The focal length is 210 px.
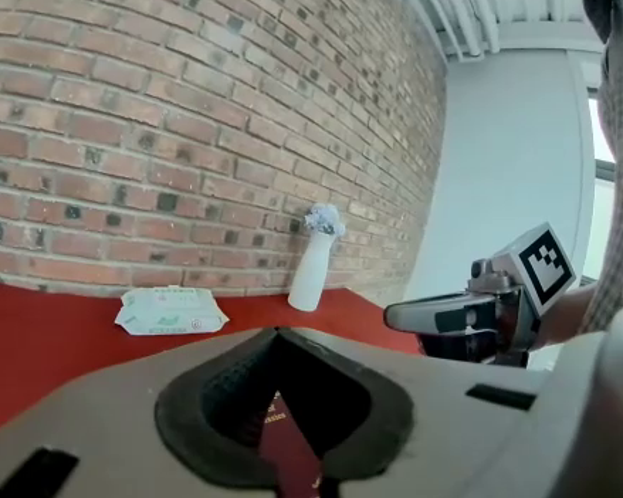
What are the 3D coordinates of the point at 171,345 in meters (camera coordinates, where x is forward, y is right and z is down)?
(0.309, -0.235, 0.176)

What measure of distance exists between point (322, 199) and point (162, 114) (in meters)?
0.526

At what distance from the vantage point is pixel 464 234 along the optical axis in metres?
1.428

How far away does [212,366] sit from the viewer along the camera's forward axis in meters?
0.065

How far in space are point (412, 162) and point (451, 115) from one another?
0.834 meters

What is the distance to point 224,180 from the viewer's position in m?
0.455

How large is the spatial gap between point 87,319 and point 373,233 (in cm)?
105.2

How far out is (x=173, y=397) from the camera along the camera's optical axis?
0.046 metres

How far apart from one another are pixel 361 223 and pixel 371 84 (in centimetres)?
57.4

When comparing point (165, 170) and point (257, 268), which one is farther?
point (257, 268)

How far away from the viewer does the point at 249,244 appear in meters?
0.560

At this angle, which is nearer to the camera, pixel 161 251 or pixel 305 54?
pixel 161 251

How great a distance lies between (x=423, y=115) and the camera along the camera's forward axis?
1.122 meters

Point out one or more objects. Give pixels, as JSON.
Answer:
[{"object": "book", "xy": [290, 447]}]

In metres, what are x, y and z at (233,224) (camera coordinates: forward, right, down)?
(0.508, -0.194, -0.059)

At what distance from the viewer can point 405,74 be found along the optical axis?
0.879 m

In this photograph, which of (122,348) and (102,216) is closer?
(122,348)

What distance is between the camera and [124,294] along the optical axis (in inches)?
14.22
